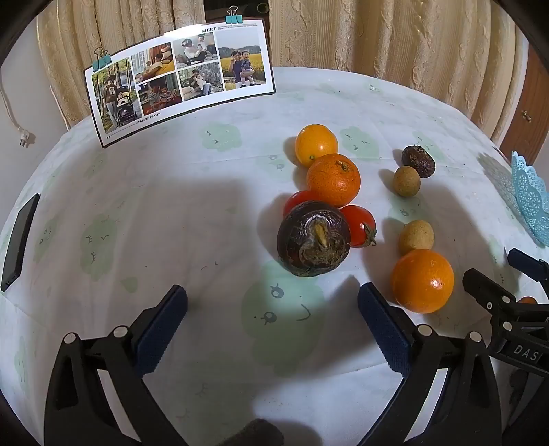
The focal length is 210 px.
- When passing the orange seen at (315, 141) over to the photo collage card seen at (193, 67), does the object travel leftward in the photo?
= yes
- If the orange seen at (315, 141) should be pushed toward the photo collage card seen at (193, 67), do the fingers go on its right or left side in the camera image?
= right
